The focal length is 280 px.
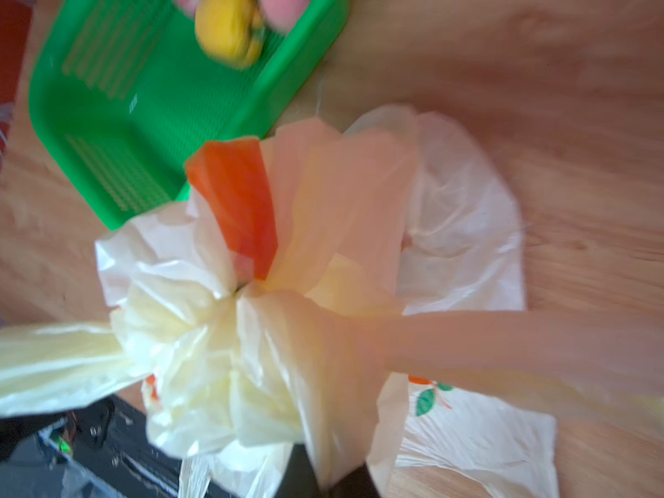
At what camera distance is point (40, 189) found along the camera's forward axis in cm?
45.6

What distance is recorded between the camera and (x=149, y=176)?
0.366 meters

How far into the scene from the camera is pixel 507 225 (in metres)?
0.269

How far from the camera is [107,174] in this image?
320 millimetres

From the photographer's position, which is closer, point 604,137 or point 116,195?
point 604,137

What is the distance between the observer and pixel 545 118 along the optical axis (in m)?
0.271

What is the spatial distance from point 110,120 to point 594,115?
1.852 ft

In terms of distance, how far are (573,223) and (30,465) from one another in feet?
2.722

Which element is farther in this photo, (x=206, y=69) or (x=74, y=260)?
(x=74, y=260)

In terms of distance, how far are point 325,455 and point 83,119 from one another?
469 millimetres

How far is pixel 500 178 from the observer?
27.8 cm

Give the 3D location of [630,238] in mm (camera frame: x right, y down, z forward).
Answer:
(268, -9, 256)

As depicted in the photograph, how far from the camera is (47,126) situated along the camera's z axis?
1.025 ft

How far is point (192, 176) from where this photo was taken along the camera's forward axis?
3.48 inches

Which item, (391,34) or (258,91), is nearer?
(258,91)

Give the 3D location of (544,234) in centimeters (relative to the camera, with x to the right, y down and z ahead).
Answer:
(20.5, -1.3, 27.2)

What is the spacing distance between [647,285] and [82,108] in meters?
0.640

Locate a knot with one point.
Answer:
(238, 301)
